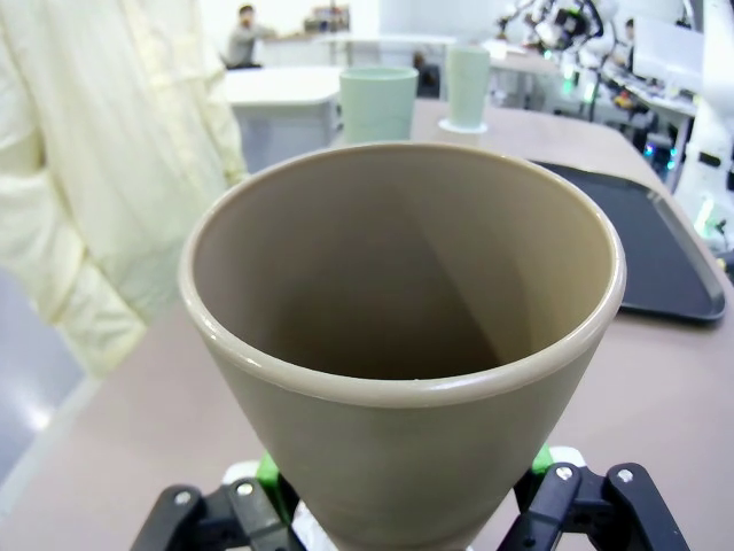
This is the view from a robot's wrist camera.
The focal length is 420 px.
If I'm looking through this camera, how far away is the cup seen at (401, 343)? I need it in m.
0.144 metres
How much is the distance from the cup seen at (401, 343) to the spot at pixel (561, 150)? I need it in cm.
68.7 centimetres
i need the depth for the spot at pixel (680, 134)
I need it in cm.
183.6 centimetres
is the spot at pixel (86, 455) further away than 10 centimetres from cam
yes
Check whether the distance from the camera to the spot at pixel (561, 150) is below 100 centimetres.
yes
